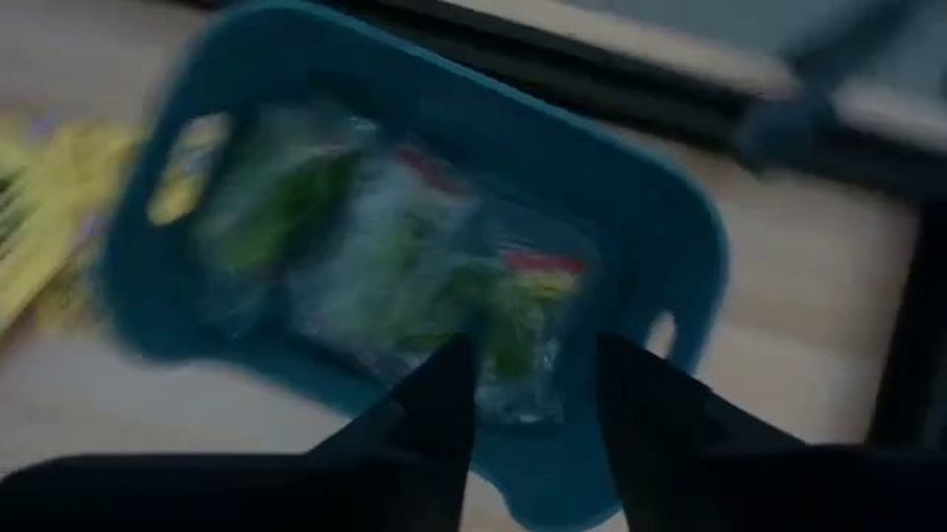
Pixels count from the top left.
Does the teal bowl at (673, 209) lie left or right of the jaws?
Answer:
right
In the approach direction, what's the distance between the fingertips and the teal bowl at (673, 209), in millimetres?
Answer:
37 mm
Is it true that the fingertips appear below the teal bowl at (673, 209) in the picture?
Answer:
yes
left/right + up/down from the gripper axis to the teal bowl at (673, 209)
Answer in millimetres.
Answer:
right 45 mm / up 24 mm
